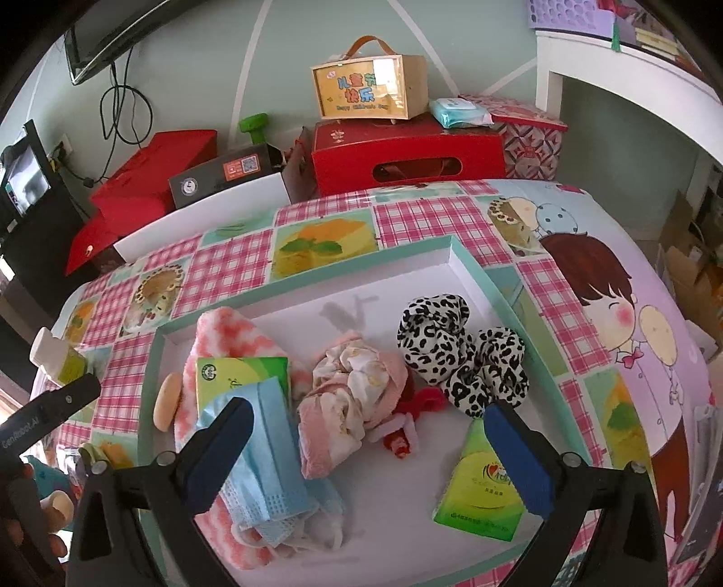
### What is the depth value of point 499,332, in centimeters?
About 16.8 cm

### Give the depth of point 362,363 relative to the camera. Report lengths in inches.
About 5.9 in

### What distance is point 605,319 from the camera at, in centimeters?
About 18.1 cm

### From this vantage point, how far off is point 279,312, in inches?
About 9.3 in

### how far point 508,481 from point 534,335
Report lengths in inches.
About 4.7 in

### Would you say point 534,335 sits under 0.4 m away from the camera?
Yes

